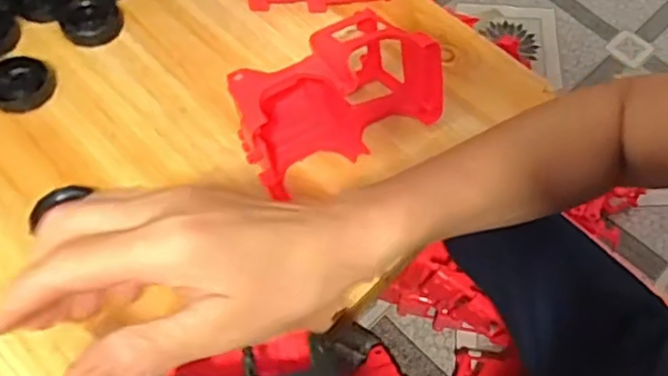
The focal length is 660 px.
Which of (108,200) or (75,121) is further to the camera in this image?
(75,121)

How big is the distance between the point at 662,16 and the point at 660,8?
0.072 feet

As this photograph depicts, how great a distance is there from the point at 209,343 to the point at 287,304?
0.03m

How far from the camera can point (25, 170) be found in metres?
0.52

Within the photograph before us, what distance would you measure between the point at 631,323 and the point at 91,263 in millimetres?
464

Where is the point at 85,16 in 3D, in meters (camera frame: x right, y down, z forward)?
(-0.203, -0.143, 0.582)

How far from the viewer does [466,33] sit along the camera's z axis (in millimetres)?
580

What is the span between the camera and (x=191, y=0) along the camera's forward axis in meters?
0.61

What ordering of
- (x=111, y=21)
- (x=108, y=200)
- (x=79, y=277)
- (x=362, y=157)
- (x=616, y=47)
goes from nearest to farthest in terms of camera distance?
(x=79, y=277)
(x=108, y=200)
(x=362, y=157)
(x=111, y=21)
(x=616, y=47)

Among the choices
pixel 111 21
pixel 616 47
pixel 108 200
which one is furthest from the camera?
pixel 616 47

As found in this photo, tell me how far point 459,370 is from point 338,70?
0.60 metres

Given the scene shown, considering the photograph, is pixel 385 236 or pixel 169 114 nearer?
pixel 385 236

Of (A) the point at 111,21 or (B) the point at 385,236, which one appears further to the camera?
(A) the point at 111,21

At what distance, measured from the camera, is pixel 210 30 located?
1.934 ft

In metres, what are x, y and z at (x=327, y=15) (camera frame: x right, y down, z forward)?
(-0.005, -0.157, 0.600)

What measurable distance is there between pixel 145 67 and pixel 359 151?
19.7 cm

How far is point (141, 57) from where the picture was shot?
57.8 centimetres

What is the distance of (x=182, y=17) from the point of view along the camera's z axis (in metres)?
0.60

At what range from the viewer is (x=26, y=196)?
1.665 ft

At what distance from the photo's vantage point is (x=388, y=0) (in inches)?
23.60

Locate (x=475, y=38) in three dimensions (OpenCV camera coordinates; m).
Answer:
(0.127, -0.135, 0.574)

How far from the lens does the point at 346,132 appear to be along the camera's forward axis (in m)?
0.52

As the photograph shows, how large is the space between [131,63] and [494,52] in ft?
1.01
